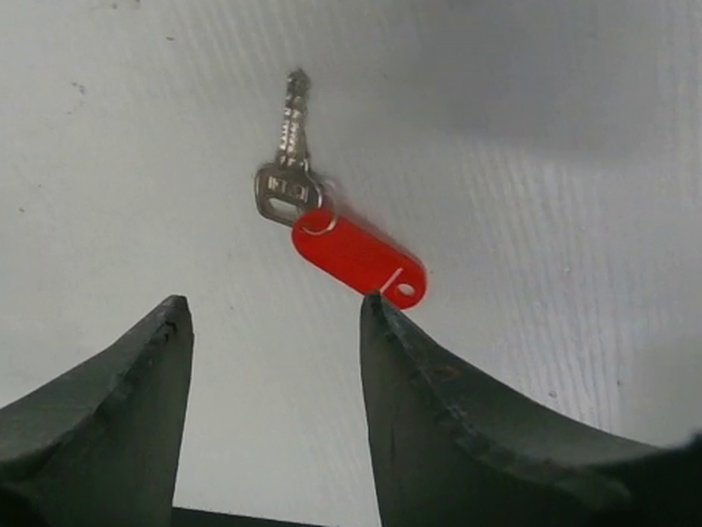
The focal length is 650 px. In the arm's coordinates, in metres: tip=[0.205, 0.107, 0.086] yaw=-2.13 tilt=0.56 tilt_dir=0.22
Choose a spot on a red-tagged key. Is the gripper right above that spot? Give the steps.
Red-tagged key: at (334, 242)
Spot straight below the gripper: (368, 182)
Error right in the image ≈ -0.009 m
Error up in the image ≈ -0.021 m
Image right, in the arm's axes = (cos(yaw), sin(yaw)) = (cos(-2.13), sin(-2.13)) = (-0.531, -0.848)
Image up, in the arm's axes = (-sin(yaw), cos(yaw)) = (0.848, -0.531)
Move = error right * image right + error up * image up = -0.009 * (-0.531, -0.848) + (-0.021) * (0.848, -0.531) = (-0.013, 0.019) m
New position = tip + move = (0.205, 0.107) + (-0.013, 0.019) = (0.192, 0.126) m
Length of the move = sqrt((-0.013)^2 + 0.019^2) = 0.023 m
Lined up (within 0.02 m)? 0.023 >= 0.02, so no
